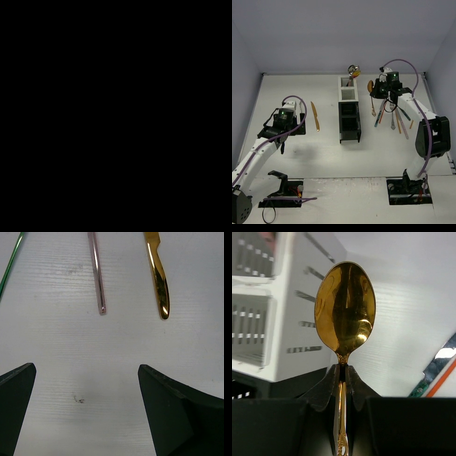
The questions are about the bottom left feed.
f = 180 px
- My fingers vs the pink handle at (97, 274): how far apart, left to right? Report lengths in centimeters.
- 1.1 cm to the right.
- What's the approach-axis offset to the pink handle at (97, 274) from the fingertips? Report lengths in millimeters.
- 152 mm.
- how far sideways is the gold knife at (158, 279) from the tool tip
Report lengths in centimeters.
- 9.3 cm to the right.
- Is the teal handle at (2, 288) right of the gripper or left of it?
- Left.
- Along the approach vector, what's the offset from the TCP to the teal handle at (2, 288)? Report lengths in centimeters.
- 14.0 cm.
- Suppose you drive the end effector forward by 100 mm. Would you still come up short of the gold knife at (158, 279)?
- Yes.
